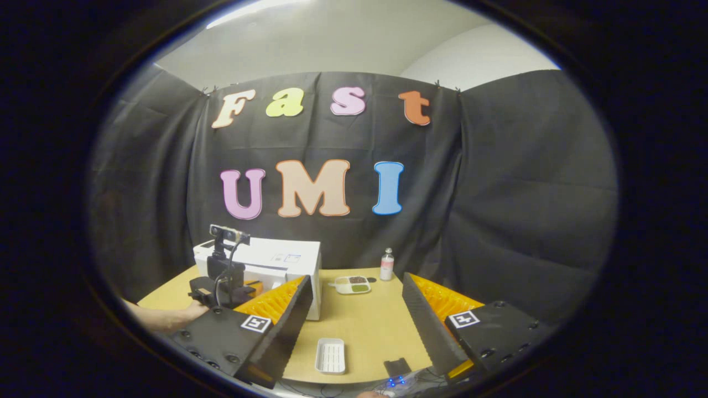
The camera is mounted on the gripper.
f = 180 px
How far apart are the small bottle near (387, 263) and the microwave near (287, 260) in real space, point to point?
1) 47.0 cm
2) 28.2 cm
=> 1
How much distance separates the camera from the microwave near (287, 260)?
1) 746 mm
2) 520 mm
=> 2
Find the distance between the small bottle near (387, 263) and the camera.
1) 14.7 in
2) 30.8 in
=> 2
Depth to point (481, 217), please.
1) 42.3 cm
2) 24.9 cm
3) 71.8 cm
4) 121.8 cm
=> 3
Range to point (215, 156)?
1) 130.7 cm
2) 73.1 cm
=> 2
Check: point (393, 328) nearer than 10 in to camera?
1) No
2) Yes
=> 1
